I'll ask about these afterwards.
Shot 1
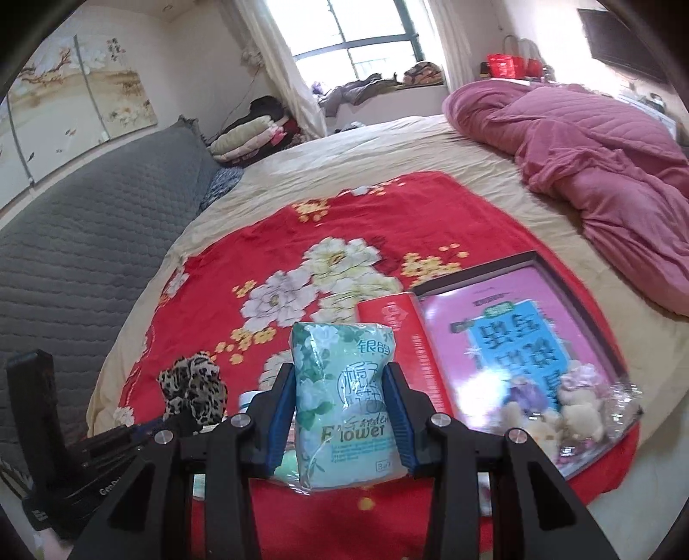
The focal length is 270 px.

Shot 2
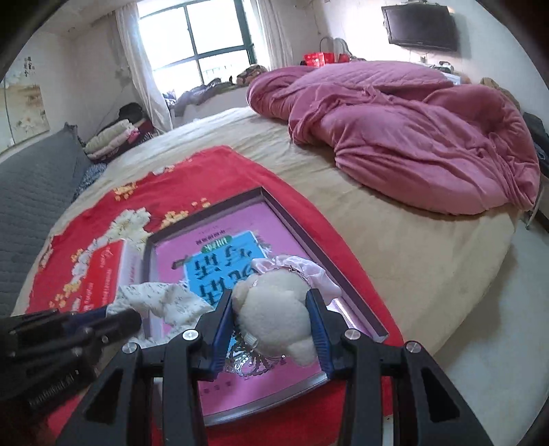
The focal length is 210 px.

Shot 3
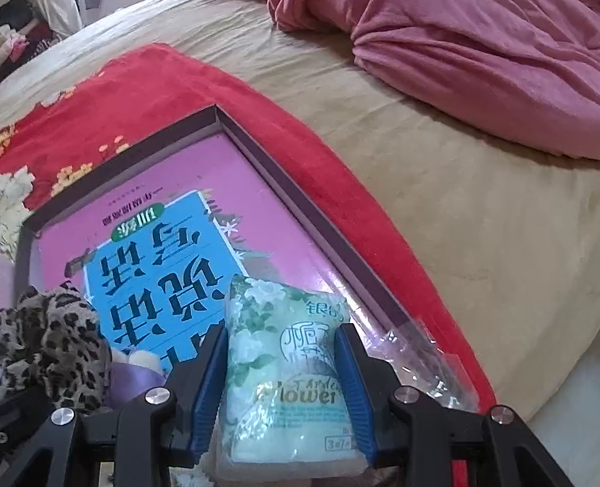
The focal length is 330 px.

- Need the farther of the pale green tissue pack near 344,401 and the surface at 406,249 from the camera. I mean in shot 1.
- The surface at 406,249 is further away.
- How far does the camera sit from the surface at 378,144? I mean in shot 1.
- 1.081 m.
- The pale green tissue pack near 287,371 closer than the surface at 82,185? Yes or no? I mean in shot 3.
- yes
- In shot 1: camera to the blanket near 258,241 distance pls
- 0.650 m or so.
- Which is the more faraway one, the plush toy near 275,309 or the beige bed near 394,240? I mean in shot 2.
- Probably the beige bed.
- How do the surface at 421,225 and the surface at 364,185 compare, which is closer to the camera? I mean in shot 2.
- The surface at 421,225, I think.
